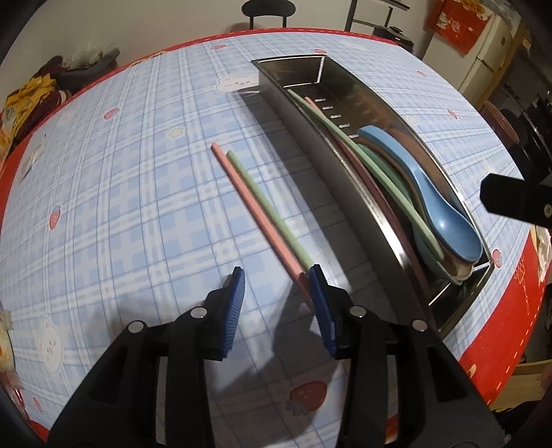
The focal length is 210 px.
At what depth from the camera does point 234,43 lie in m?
0.291

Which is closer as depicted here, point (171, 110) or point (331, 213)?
point (331, 213)

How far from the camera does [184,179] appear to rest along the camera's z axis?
0.160 metres

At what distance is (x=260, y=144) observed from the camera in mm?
178

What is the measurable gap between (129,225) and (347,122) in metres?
0.227

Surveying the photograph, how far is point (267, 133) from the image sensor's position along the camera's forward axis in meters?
0.185

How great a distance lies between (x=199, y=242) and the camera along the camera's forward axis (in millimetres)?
140

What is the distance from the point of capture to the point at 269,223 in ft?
0.484

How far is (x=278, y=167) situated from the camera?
169 millimetres

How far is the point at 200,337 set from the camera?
2.59 inches

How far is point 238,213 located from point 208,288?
5.7cm

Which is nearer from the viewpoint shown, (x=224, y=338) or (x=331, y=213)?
(x=224, y=338)

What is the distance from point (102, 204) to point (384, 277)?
0.239 m

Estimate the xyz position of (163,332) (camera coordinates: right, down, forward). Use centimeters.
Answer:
(-4.5, 4.4, 6.7)

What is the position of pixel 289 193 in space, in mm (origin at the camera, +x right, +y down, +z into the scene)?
(10, -21, 159)

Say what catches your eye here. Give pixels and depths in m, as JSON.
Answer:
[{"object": "pink chopstick", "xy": [255, 214], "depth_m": 0.149}, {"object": "steel tray", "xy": [345, 179], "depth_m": 0.127}]

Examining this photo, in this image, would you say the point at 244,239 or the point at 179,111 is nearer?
the point at 244,239

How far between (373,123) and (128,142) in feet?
0.846
